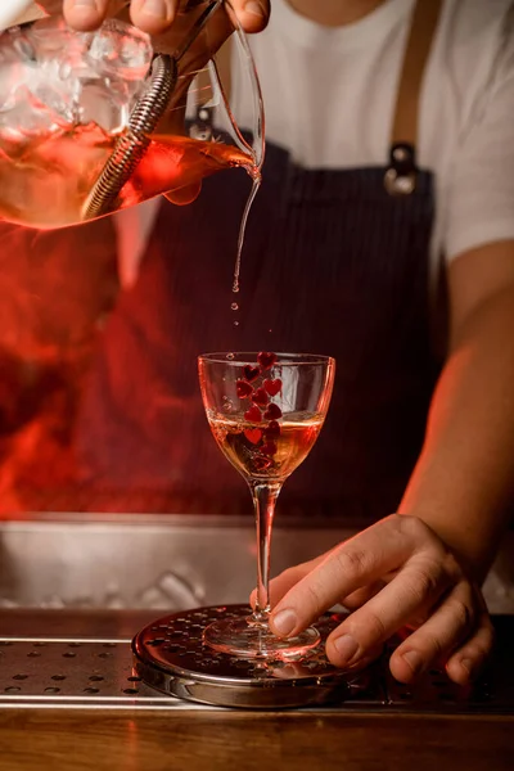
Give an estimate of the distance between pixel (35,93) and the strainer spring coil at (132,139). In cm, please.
Approximately 5.2 centimeters
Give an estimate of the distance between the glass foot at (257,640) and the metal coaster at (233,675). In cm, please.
Approximately 5.0 centimeters
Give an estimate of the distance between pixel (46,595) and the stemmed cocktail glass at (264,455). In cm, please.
Approximately 33.0 centimeters
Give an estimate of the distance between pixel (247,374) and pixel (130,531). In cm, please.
Approximately 33.1 centimeters
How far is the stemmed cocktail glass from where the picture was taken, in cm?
Approximately 73.3 centimeters
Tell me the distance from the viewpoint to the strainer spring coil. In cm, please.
Approximately 69.7 centimeters
